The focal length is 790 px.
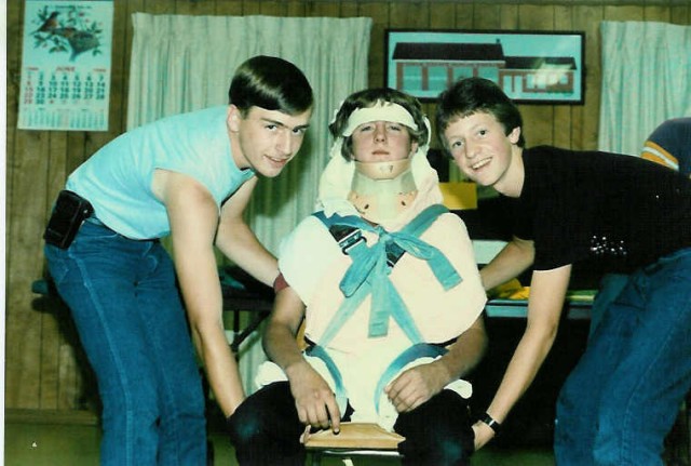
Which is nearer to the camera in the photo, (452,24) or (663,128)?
(663,128)

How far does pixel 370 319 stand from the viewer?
204cm

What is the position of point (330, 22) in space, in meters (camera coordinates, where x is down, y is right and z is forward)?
(-1.31, -0.09, 4.89)

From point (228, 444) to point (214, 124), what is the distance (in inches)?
82.8

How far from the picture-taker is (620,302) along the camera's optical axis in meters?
2.15

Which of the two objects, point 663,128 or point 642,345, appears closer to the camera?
point 642,345

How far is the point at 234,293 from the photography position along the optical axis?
9.98 feet

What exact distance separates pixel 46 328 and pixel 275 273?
123 inches

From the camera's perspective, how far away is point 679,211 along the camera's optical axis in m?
1.96

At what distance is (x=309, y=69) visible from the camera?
4.89m

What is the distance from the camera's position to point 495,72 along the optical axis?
486 cm

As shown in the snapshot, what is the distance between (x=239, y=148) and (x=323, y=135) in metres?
2.86

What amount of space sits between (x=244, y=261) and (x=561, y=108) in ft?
10.5

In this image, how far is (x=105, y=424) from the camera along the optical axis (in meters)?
2.00

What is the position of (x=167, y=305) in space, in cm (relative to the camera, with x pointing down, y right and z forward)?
(21, -51, 227)

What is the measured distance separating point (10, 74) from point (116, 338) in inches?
143

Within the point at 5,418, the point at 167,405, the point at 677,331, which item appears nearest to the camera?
the point at 677,331

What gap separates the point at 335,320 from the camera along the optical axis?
2064mm

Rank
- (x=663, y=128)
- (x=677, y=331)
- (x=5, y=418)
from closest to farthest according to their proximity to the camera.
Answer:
(x=677, y=331)
(x=663, y=128)
(x=5, y=418)

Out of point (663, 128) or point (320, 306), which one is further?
point (663, 128)

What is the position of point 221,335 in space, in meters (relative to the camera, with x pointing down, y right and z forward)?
(0.24, -0.29, 1.87)

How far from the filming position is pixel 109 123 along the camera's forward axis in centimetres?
499

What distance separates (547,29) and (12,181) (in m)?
3.51
